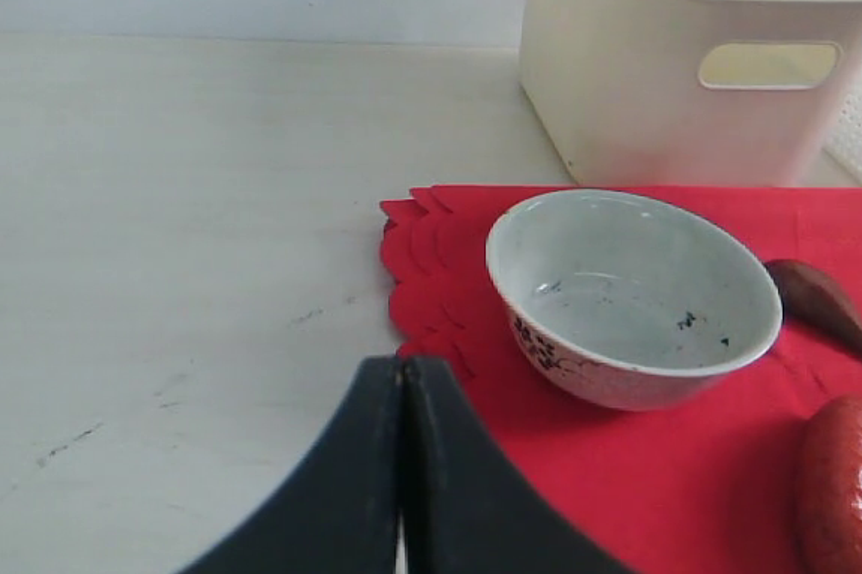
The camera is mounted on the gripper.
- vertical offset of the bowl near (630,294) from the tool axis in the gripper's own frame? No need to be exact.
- 10 centimeters down.
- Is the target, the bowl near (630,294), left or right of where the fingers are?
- Right.
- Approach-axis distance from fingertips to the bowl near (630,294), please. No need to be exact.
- 23 centimeters.
